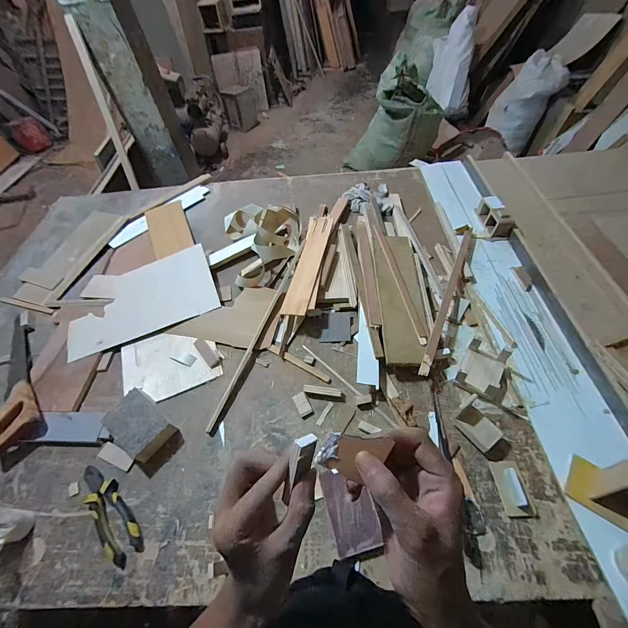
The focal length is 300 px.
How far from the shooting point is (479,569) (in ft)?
1.559

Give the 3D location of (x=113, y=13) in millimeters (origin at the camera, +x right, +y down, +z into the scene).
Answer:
(-748, -1117, 1126)

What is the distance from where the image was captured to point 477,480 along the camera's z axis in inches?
21.41

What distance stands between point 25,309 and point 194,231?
1.673ft

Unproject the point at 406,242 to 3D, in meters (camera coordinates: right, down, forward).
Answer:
(0.254, -0.197, 0.828)

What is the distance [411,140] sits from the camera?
197.8cm

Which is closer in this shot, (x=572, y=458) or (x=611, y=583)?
(x=611, y=583)

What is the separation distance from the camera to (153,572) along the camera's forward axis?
19.99 inches

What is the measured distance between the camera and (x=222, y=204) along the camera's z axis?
42.29 inches

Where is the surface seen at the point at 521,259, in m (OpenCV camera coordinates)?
(0.570, -0.151, 0.831)

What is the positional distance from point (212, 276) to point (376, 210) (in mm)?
531

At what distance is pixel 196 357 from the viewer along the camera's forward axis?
0.729m

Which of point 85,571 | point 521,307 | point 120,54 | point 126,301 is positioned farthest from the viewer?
point 120,54

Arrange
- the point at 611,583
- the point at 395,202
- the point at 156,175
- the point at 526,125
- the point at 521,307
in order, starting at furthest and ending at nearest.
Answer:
the point at 526,125 > the point at 156,175 > the point at 395,202 > the point at 521,307 > the point at 611,583

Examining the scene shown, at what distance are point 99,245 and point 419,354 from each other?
1034mm

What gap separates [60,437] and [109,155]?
1435 mm

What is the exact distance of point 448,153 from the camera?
7.804 ft

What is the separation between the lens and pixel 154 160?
1.498 meters

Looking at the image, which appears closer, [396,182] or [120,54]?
[396,182]

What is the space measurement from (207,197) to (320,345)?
746mm

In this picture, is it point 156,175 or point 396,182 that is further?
point 156,175

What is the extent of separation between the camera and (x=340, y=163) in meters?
2.593

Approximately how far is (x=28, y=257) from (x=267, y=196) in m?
0.822
